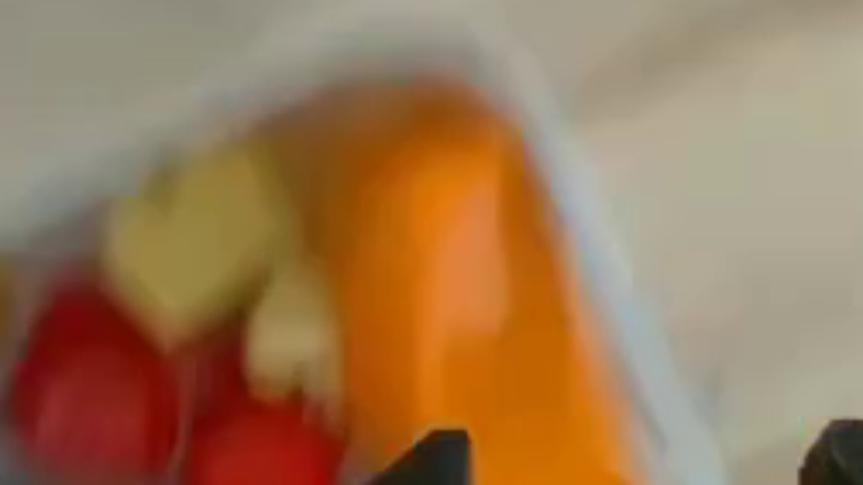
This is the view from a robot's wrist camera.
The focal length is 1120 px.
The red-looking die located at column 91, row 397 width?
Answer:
35 mm
